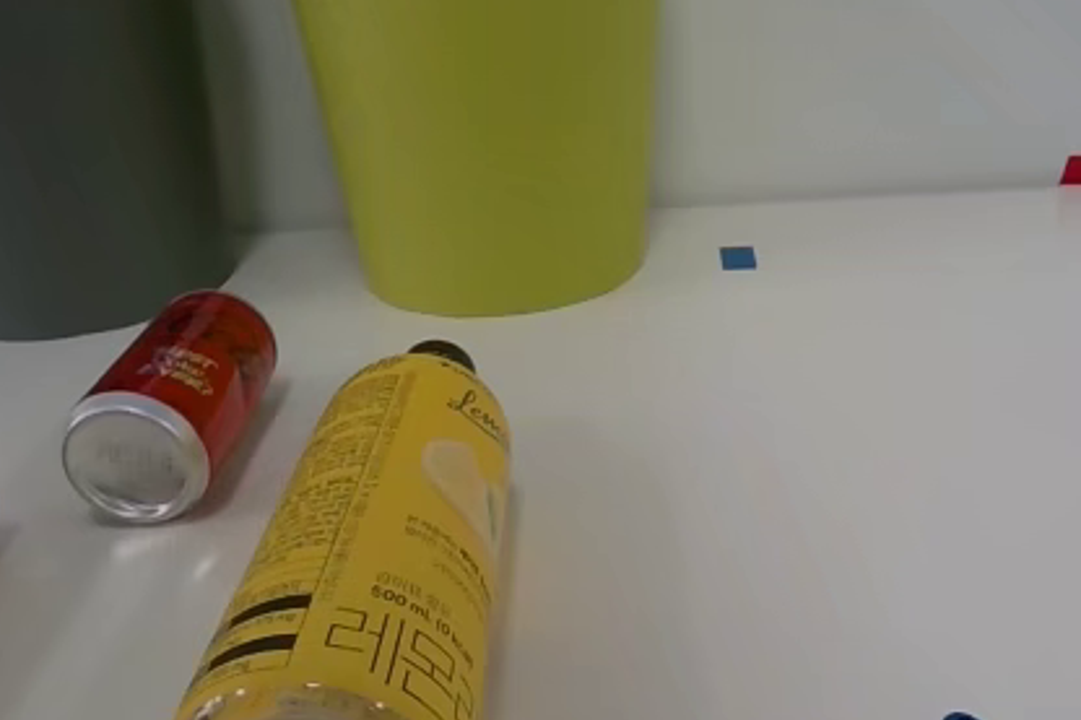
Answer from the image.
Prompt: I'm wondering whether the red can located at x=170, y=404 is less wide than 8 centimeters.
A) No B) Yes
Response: B

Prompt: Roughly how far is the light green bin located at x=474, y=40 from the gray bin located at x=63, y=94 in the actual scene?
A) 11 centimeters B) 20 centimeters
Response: B

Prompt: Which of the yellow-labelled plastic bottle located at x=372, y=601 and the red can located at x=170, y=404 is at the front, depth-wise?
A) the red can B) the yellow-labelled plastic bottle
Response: B

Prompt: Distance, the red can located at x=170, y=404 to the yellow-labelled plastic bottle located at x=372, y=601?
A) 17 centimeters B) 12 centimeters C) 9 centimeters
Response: A

